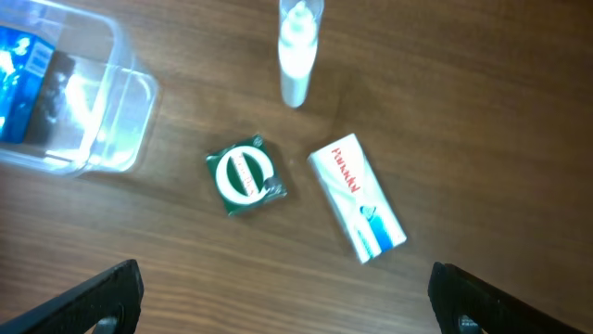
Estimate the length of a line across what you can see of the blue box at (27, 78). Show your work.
Physical size ≈ 9.4 cm
Endpoints: (27, 32), (27, 126)
Apparent size = 126 - 32 = 94 px
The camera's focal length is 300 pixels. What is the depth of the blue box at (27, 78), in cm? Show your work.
Depth = focal length × physical size / apparent size = 300 × 9.4 / 94 = 30.0 cm
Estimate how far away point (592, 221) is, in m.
0.336
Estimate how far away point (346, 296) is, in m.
0.316
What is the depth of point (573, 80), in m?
0.354
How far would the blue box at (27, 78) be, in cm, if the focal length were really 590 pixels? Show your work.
Depth = focal length × physical size / apparent size = 590 × 9.4 / 94 = 59.0 cm
